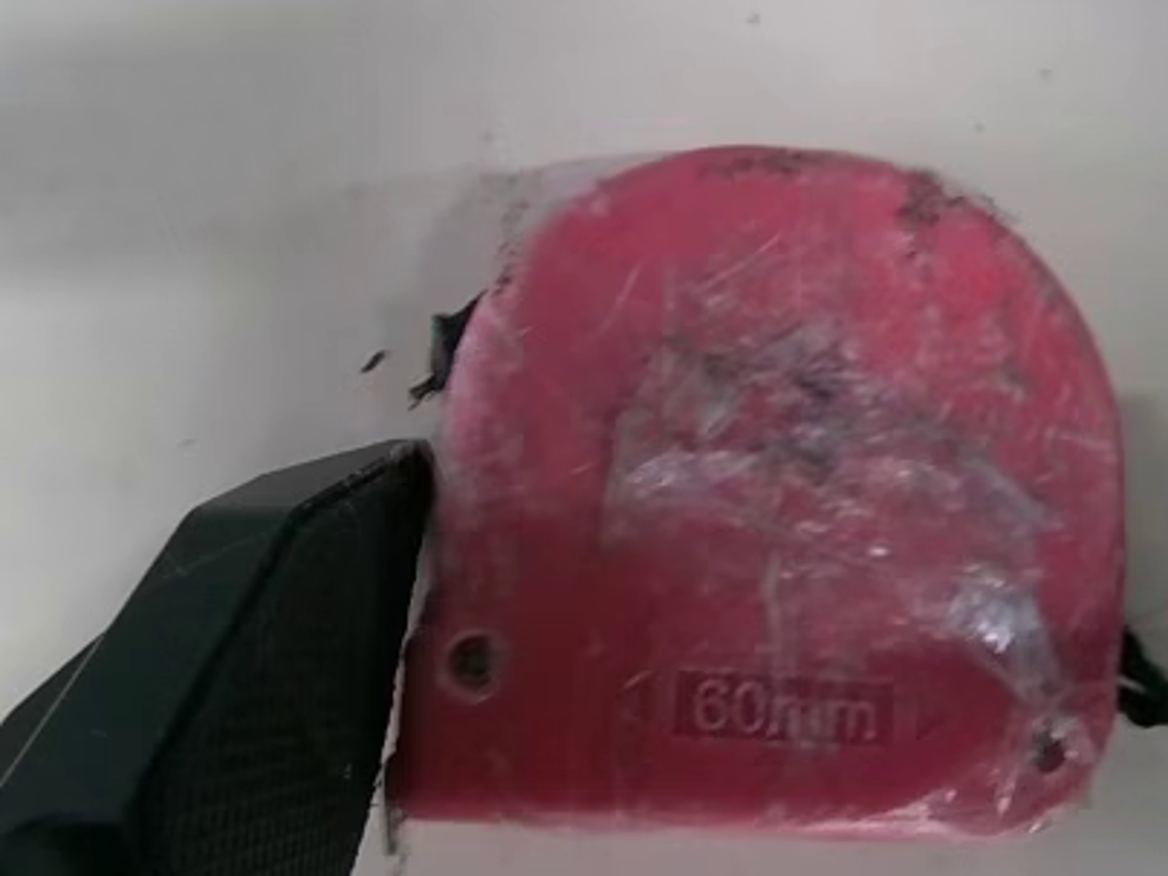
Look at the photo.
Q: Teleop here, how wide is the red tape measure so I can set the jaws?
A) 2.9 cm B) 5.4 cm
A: B
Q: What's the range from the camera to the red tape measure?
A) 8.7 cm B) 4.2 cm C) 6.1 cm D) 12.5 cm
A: A
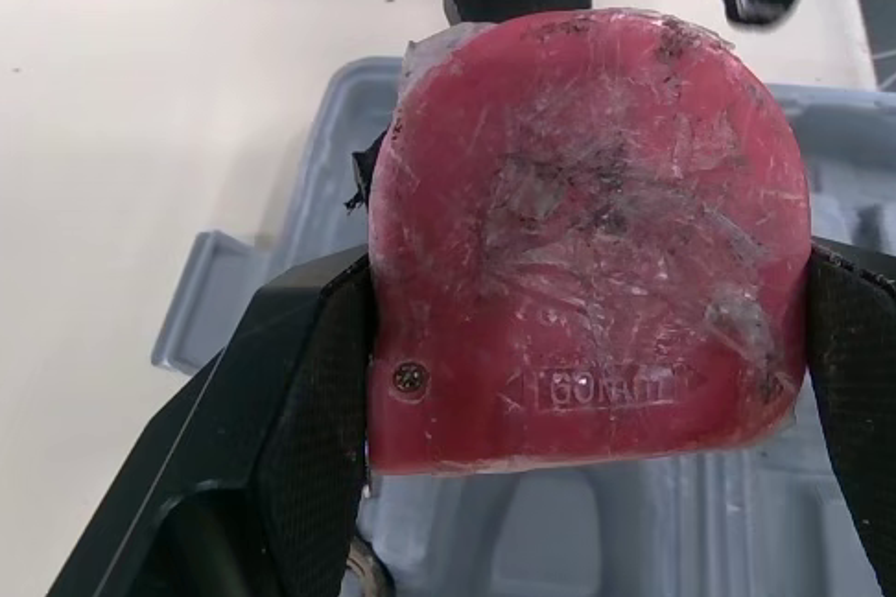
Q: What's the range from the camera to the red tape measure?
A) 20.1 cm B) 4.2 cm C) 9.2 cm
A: C
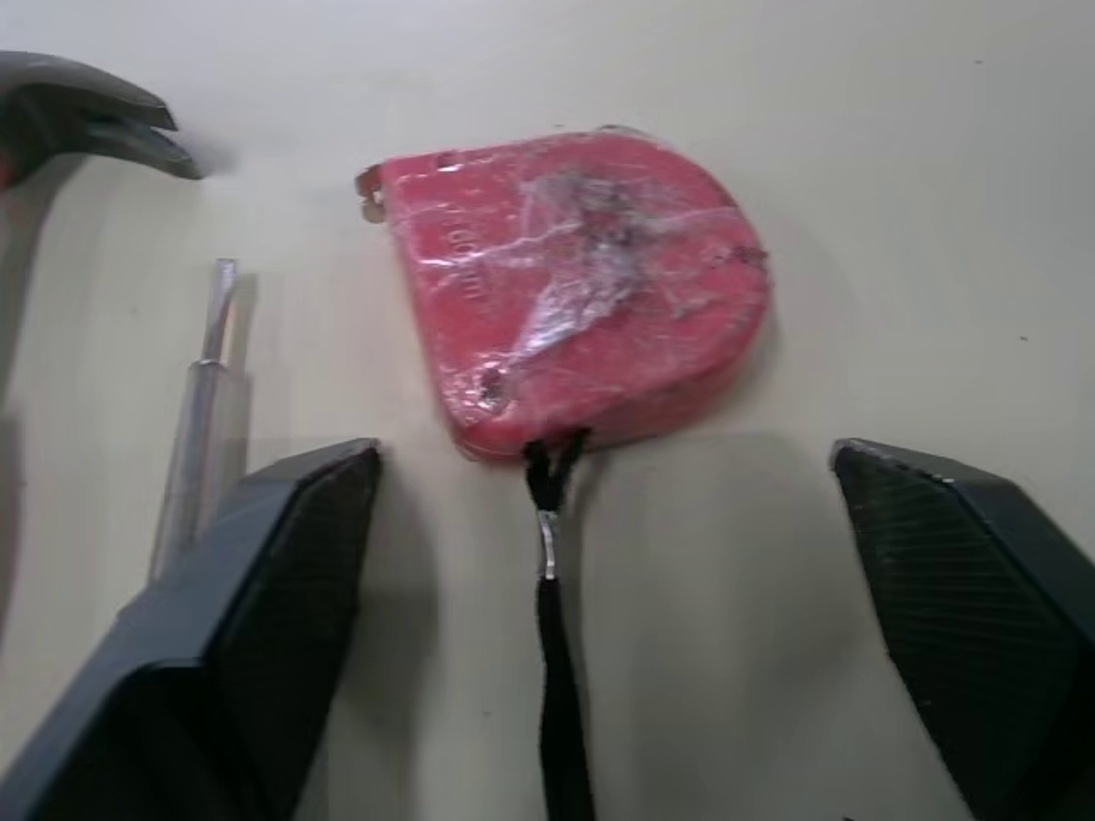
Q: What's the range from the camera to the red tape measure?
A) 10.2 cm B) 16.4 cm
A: A
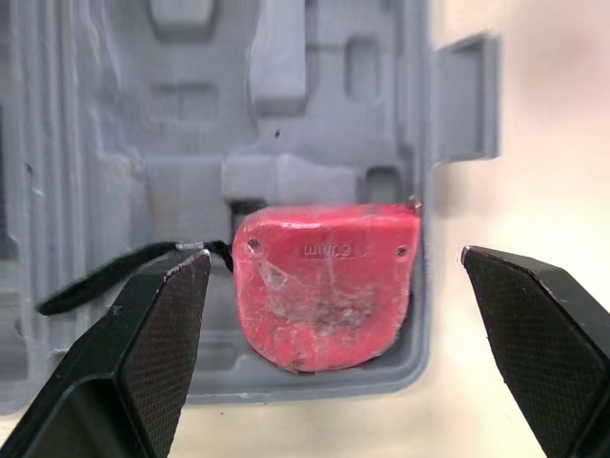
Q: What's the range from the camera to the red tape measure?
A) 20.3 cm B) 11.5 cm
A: B
